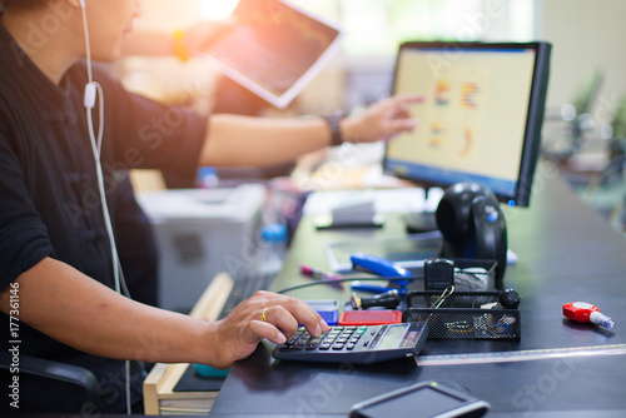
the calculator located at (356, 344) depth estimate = 1.15 m
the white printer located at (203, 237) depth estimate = 2.35 m
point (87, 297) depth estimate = 1.21 m
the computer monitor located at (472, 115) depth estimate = 1.64 m
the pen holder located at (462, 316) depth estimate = 1.18 m
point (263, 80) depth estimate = 1.77 m
